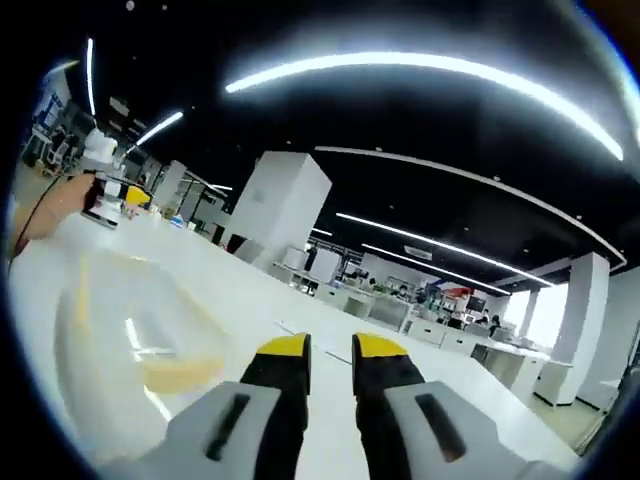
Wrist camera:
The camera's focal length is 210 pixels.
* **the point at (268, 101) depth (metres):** 2.427
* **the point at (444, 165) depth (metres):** 2.292
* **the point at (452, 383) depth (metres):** 0.377
